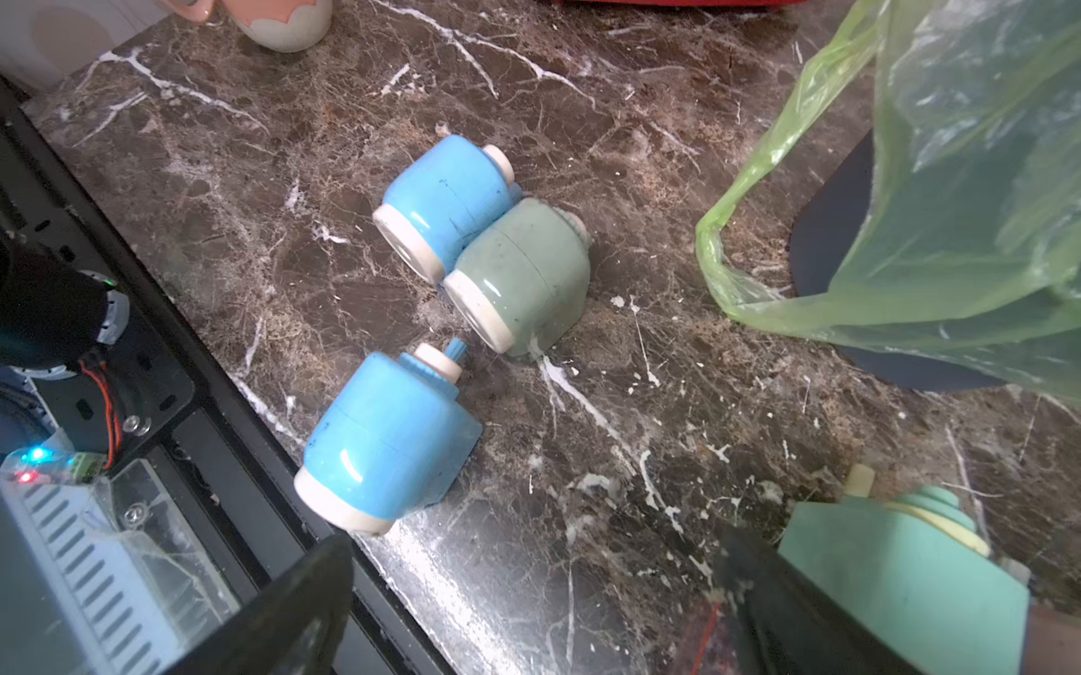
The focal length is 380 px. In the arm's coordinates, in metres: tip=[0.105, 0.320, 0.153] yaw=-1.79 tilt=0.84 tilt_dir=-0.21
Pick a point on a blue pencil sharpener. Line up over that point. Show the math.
Blue pencil sharpener: pixel (392, 441)
Spot straight below the gripper: (543, 518)
Error right in the image ≈ -0.064 m
Error up in the image ≈ 0.032 m
Image right, in the arm's axes = (cos(yaw), sin(yaw)) = (cos(-1.79), sin(-1.79)) = (-0.217, -0.976)
Image up, in the arm's axes = (-sin(yaw), cos(yaw)) = (0.976, -0.217)
Move = error right × image right + error up × image up = -0.064 × (-0.217, -0.976) + 0.032 × (0.976, -0.217) = (0.045, 0.056) m
Goal = tip + move = (0.105, 0.320) + (0.045, 0.056) = (0.150, 0.376) m
Length of the move = √(0.045² + 0.056²) = 0.072 m
Lined up to begin with (within 0.02 m)? 0.072 ≥ 0.02, so no
